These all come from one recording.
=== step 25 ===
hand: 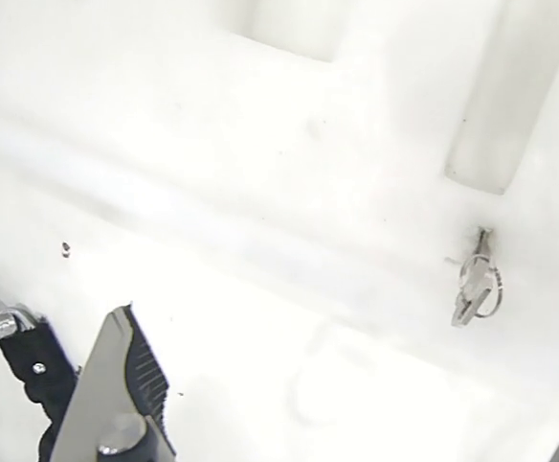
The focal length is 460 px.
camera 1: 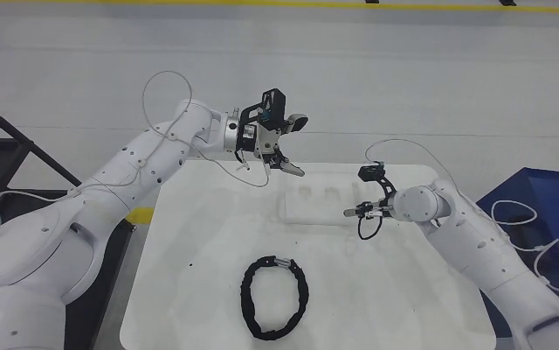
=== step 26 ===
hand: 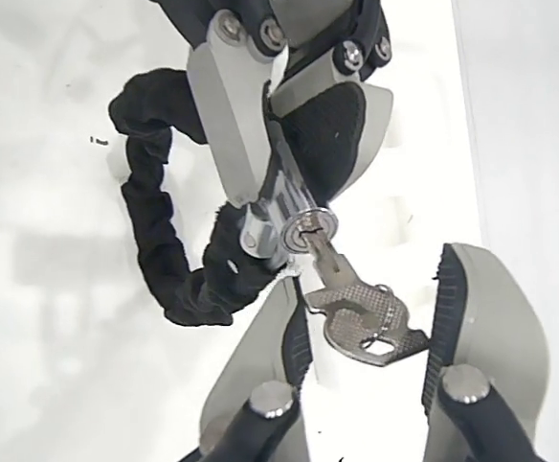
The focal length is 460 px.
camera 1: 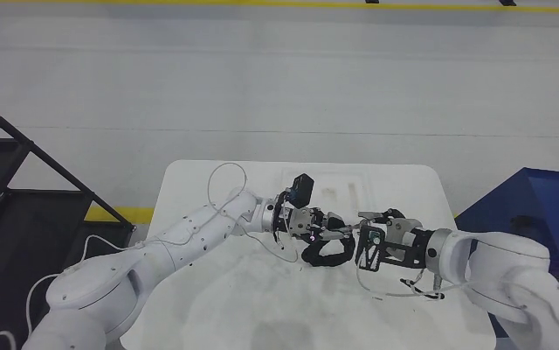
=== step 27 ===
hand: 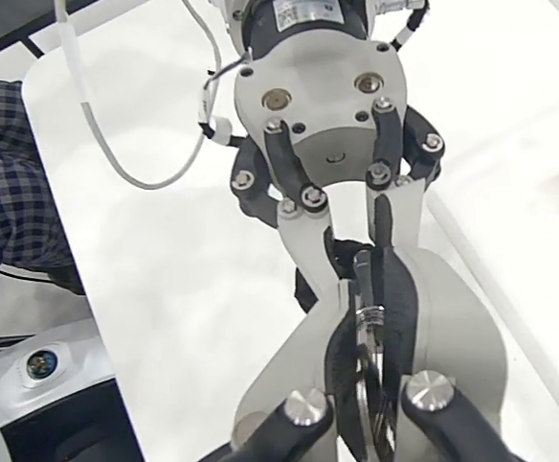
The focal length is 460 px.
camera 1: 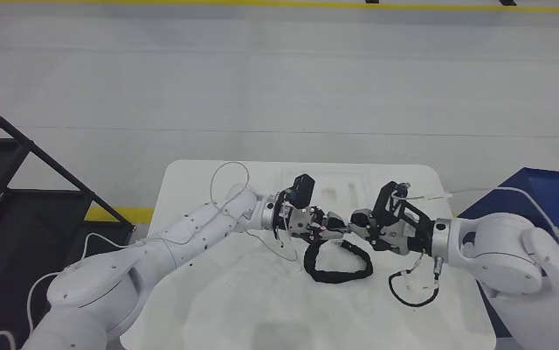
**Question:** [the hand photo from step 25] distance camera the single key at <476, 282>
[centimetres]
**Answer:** 14.9 centimetres.

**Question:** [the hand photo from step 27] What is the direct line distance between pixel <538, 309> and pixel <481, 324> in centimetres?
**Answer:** 31.3 centimetres.

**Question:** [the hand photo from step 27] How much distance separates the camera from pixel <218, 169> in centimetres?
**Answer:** 51.7 centimetres.

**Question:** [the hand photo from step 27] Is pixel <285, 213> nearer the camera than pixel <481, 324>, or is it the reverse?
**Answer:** Pixel <481, 324>.

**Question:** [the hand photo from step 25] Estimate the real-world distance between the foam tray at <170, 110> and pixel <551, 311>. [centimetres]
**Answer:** 16.4 centimetres.

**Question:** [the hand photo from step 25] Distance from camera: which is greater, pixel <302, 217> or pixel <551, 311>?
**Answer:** Pixel <302, 217>.

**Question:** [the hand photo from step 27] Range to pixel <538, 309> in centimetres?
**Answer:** 34.6 centimetres.

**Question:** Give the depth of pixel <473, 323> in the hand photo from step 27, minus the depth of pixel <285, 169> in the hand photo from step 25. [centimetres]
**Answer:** -9.1 centimetres.

